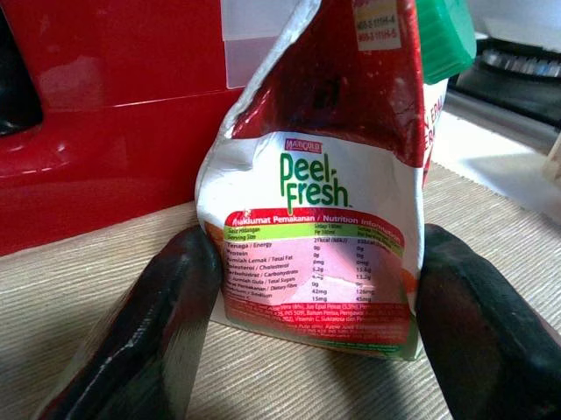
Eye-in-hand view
The estimated depth of the juice carton at x=320, y=201 from the camera is 9 centimetres.
The estimated depth of the red appliance at x=115, y=105 from the camera is 11 centimetres.
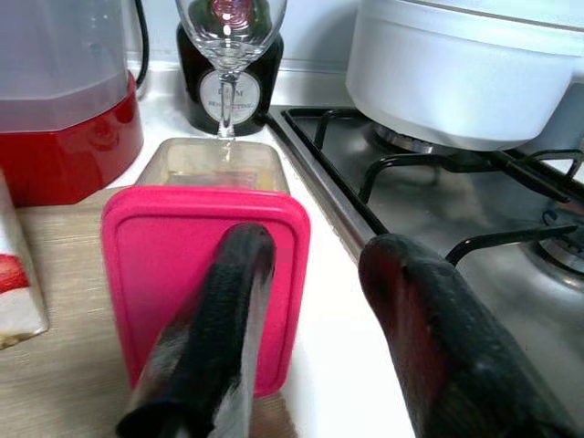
The estimated depth of the dark bottle at x=234, y=91 from the camera is 30 centimetres.
The estimated depth of the pink lid at x=182, y=265 from the camera is 11 centimetres.
